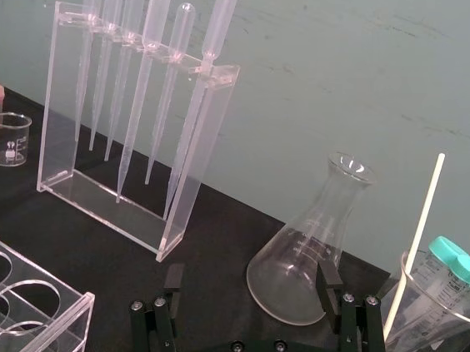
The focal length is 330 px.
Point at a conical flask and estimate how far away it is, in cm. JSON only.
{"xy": [282, 270], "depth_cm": 28.4}
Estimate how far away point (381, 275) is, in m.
0.393
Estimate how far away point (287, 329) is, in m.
0.287
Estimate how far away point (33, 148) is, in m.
0.404
